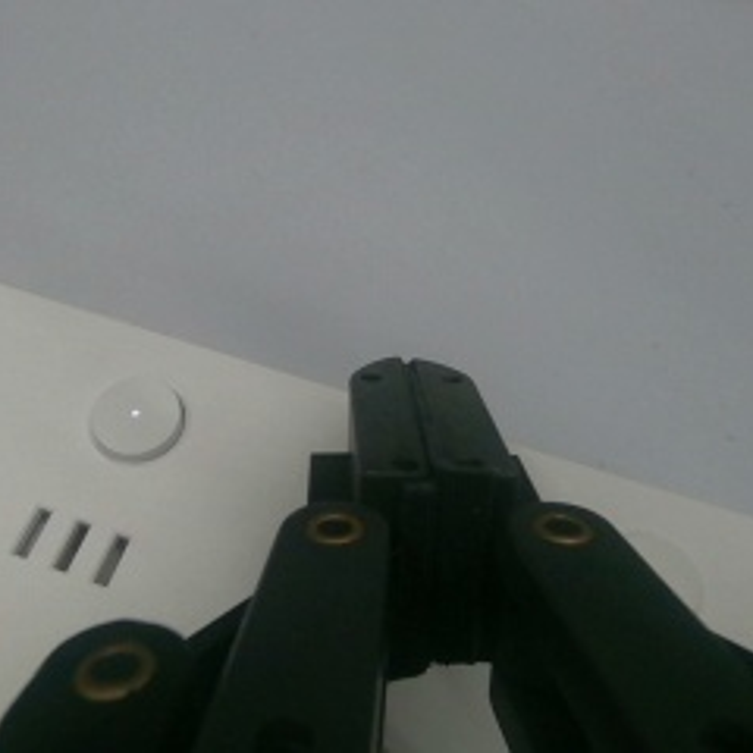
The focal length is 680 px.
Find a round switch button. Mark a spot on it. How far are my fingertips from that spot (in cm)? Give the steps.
Where the fingertips would meet: at (382, 416), depth ≈ 11.2 cm
Round switch button: at (136, 418), depth ≈ 11.0 cm
Forward = object depth - fingertip depth = 11.0 - 11.2 = -0.2 cm
Right of the fingertips ≈ -4.0 cm
Down from the fingertips ≈ 0.0 cm
Total distance = √(forward² + right² + down²) = √((-0.2)² + (-4.0)² + 0.0²) = 4.0 cm
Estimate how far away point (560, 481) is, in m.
0.11
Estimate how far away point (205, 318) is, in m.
0.16
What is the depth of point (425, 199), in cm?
18.7
